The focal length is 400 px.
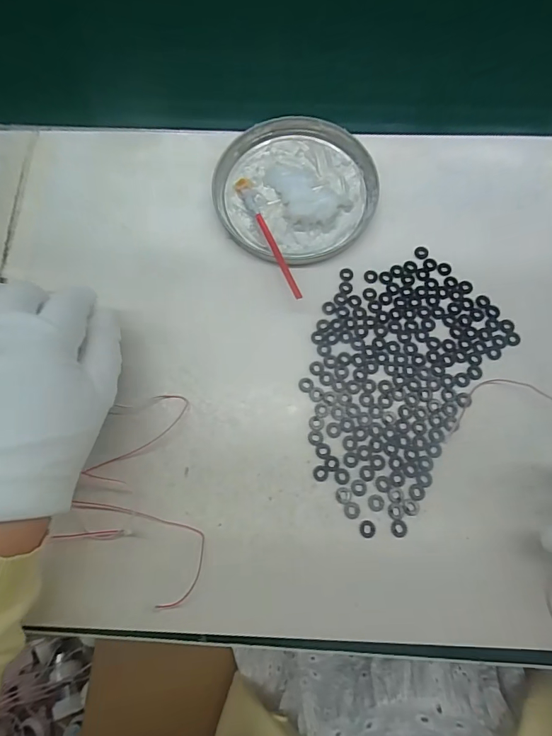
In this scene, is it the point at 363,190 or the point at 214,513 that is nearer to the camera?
the point at 214,513

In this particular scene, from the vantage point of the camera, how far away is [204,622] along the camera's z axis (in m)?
0.24

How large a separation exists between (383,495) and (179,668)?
0.809 ft

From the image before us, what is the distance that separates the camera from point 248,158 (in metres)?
0.34

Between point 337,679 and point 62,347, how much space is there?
29.3 cm

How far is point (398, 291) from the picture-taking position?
30.4 cm

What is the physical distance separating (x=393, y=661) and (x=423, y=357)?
0.22 meters

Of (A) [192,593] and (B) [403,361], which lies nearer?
(A) [192,593]

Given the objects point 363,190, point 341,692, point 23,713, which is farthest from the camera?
point 23,713

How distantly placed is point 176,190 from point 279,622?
0.33m

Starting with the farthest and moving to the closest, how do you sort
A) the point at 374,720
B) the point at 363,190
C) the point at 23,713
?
the point at 23,713 > the point at 363,190 > the point at 374,720

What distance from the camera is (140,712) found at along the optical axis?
0.32 meters

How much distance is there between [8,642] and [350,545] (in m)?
0.19

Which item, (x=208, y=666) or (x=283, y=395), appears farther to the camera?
(x=208, y=666)

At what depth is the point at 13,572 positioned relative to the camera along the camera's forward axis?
186mm

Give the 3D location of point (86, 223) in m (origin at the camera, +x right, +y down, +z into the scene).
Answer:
(-0.158, -0.120, 0.331)

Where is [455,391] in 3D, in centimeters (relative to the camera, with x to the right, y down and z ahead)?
(12.7, 1.6, 28.1)

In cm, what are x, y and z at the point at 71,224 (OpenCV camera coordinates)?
(-17.0, -11.9, 33.0)

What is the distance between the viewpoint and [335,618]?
23.7cm

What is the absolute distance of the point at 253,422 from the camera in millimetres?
281

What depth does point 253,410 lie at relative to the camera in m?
0.28

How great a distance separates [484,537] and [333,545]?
9.7 cm

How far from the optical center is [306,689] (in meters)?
0.28
